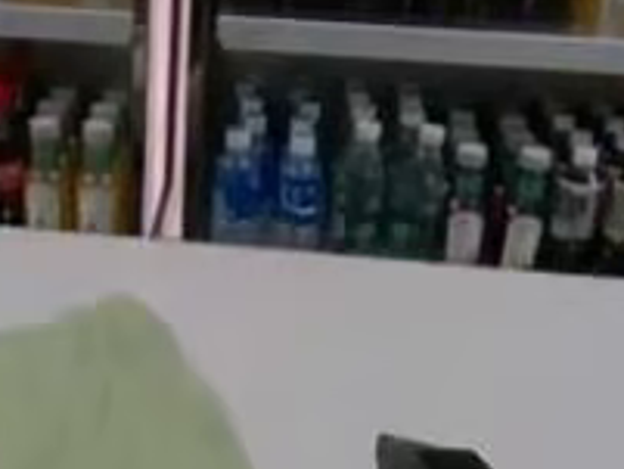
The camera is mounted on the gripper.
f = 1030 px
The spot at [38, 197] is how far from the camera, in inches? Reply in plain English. The estimated depth of the spot at [38, 197] from the camera is 52.1 inches.
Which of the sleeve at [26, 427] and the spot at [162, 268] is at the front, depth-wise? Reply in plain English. Between the sleeve at [26, 427] and the spot at [162, 268], the lens is nearest to the sleeve at [26, 427].
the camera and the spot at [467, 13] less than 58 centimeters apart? no
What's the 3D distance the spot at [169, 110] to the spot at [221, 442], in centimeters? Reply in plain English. A string stretched from the spot at [169, 110] to the spot at [221, 442] would measure 85.8 centimeters.
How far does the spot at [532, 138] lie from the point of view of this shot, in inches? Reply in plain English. The estimated depth of the spot at [532, 138] from the camera is 55.4 inches.
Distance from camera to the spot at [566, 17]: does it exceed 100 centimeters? yes
